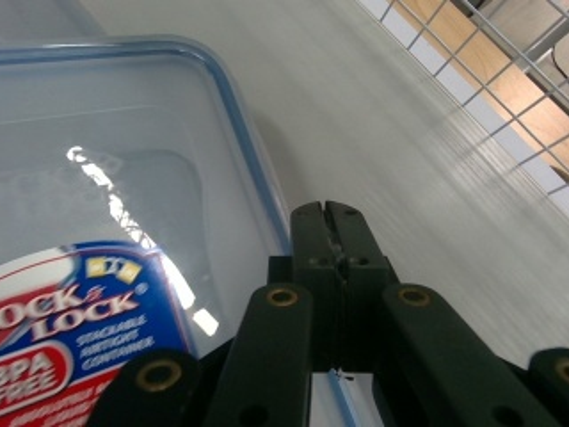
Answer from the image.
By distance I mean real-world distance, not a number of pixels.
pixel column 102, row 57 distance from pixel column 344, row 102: 127 millimeters
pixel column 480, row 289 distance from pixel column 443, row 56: 152 millimeters
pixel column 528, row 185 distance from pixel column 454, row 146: 54 millimeters
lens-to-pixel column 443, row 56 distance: 249 millimeters
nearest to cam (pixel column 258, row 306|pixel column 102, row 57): pixel column 258, row 306
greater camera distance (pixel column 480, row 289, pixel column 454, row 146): pixel column 454, row 146
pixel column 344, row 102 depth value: 215 millimeters
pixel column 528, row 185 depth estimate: 231 millimeters
